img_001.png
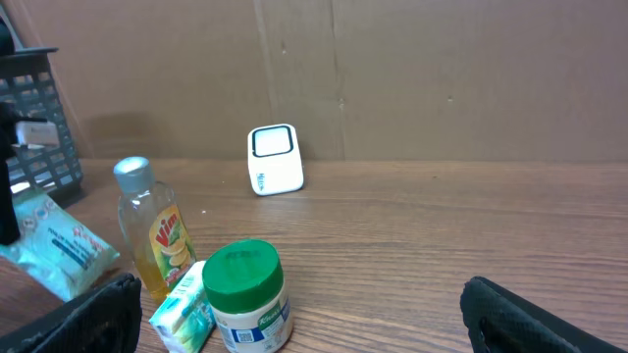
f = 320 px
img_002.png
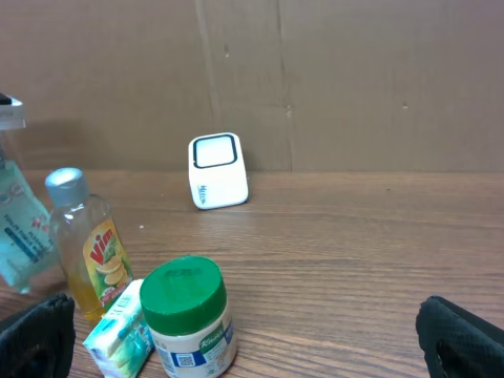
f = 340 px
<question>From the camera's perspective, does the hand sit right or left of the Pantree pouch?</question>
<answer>right</answer>
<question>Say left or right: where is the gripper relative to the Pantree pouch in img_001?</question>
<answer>right</answer>
